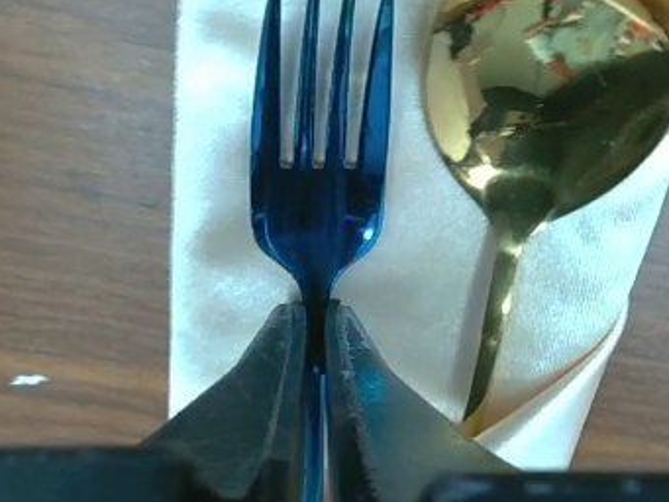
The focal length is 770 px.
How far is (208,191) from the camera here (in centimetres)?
14.9

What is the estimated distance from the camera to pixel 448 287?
147 millimetres

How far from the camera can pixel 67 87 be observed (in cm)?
14.9

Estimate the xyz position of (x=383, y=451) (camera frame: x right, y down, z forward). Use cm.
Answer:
(0.5, 2.0, 7.8)

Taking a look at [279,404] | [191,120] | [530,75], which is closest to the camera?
[279,404]

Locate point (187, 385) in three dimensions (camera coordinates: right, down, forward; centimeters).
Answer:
(-3.4, 3.1, 17.7)

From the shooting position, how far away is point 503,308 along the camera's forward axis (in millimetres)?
147

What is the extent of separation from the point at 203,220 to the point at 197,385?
4.4 cm

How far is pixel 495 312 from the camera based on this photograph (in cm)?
14.8

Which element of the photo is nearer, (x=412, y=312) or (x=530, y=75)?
(x=530, y=75)

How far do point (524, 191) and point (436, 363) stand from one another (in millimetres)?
44

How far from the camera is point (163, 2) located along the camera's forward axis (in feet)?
0.459

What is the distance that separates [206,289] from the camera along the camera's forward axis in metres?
0.160

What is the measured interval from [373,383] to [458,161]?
0.044 m

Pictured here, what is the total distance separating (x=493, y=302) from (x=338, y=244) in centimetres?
3.4

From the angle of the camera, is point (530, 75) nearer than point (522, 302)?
Yes

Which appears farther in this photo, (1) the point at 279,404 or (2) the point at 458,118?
(2) the point at 458,118

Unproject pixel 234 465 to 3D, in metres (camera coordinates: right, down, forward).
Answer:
(-0.010, 0.021, 0.077)

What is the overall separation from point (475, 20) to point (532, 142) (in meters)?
0.021

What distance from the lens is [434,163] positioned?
0.136 meters

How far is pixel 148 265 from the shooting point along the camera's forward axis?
6.50 inches

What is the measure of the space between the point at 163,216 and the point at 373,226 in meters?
0.049

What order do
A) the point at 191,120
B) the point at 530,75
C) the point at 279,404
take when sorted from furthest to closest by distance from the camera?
the point at 191,120, the point at 530,75, the point at 279,404
